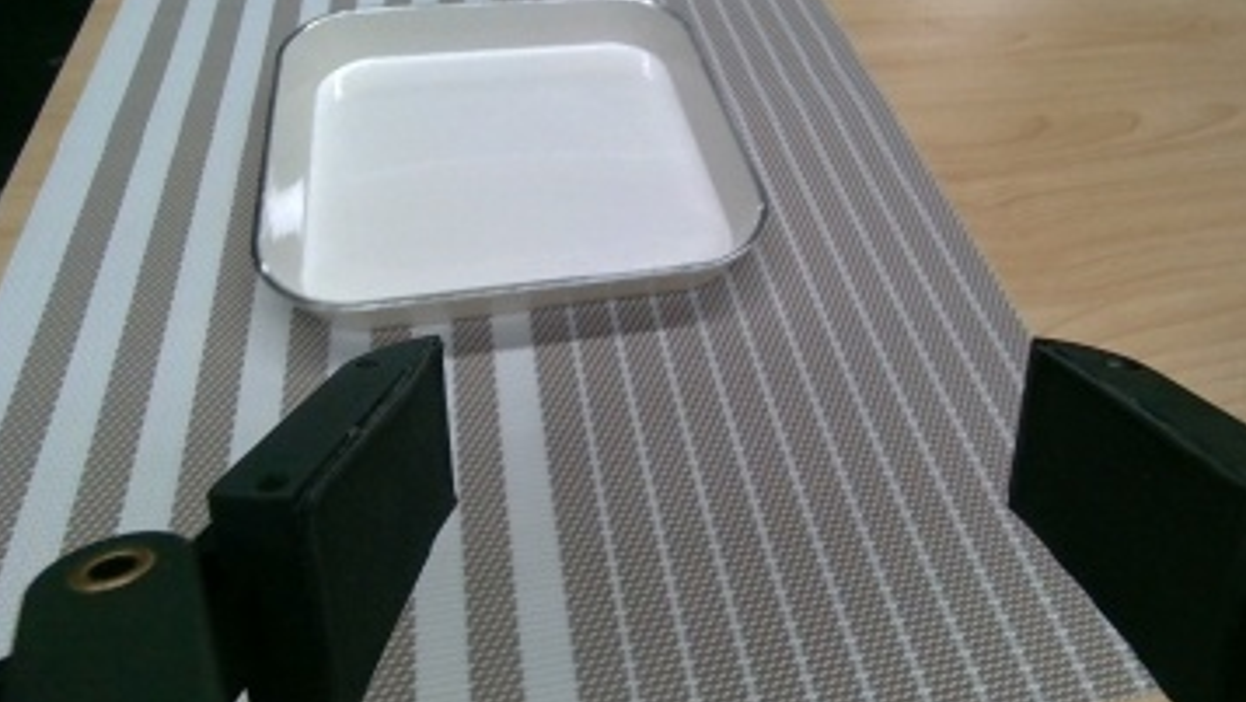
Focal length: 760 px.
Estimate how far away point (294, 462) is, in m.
0.065
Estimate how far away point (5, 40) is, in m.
1.176
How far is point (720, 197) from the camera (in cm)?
25.5
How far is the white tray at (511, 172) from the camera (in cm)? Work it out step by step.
True size: about 15.0 cm
Edges: (265, 173), (739, 145)
Size in pixels = sqrt((739 - 265)^2 + (173 - 145)^2) = 475 px
Depth = focal length * true size / size in pixels = 760 * 15.0 / 475 = 24.0 cm
